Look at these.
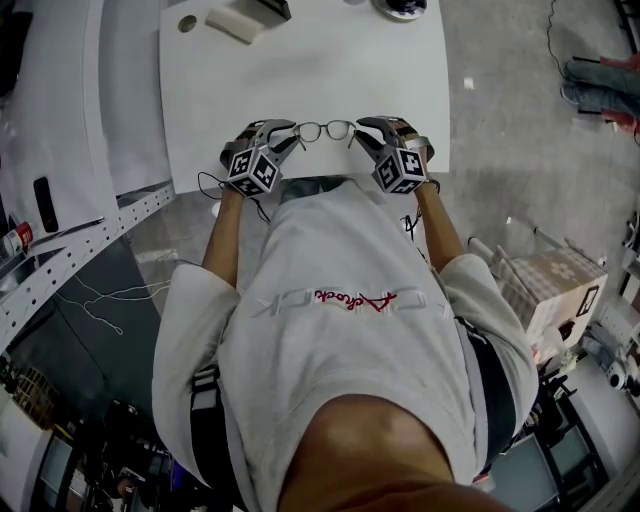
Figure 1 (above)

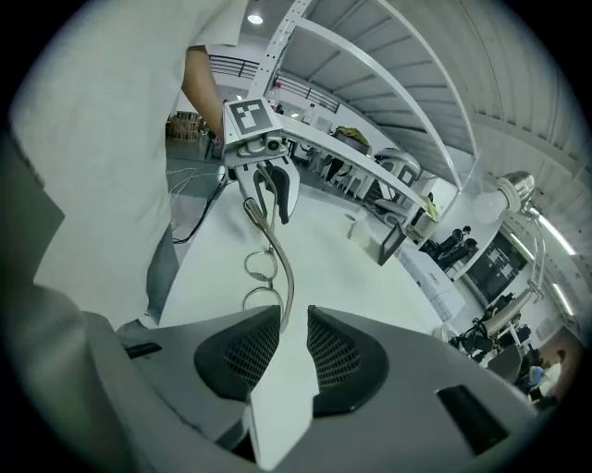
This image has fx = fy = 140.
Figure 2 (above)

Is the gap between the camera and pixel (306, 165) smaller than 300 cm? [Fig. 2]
no
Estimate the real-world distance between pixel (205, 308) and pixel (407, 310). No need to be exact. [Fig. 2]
about 39 cm
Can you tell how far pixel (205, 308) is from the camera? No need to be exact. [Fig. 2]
about 14 cm
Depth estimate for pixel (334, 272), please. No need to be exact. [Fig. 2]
about 27 cm
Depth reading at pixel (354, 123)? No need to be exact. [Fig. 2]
about 347 cm
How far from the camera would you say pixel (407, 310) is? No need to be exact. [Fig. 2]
about 25 cm
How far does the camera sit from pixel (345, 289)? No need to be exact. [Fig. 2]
about 25 cm
